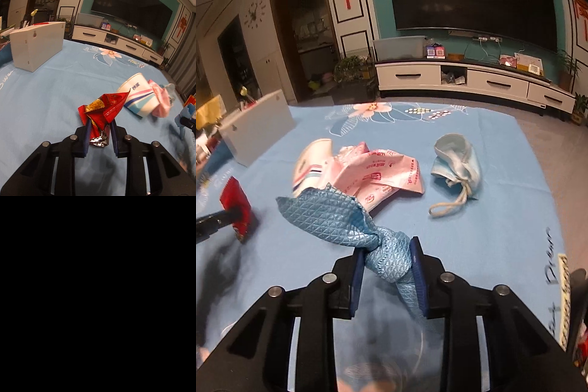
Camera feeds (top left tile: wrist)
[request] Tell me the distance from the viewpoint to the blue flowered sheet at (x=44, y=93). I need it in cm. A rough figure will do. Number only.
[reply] 17
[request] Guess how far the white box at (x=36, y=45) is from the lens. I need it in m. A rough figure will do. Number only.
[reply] 0.17
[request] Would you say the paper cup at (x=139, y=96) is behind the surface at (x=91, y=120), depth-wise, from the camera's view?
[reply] yes
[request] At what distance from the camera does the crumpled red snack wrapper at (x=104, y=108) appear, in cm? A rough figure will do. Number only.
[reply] 11
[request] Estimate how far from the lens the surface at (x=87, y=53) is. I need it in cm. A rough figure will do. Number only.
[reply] 34
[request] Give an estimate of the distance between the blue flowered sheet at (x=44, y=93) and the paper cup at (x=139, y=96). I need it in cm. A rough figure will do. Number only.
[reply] 20
